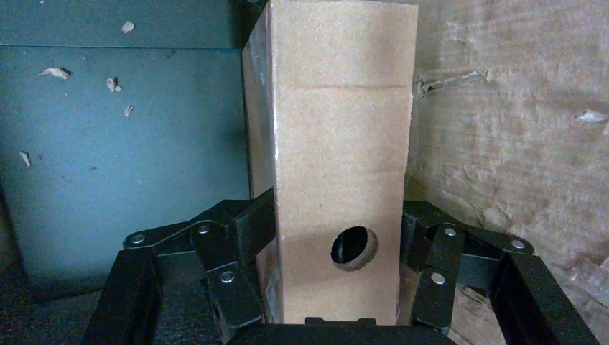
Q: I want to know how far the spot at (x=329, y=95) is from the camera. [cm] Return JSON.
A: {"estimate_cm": 11.2}
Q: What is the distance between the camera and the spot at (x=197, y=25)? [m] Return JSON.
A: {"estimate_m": 0.214}
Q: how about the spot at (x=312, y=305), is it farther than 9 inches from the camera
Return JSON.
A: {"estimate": false}
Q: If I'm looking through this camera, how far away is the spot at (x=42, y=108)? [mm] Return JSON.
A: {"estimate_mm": 211}
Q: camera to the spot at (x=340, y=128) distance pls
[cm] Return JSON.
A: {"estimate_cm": 11.5}
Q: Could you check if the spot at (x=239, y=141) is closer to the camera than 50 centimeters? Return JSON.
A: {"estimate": true}
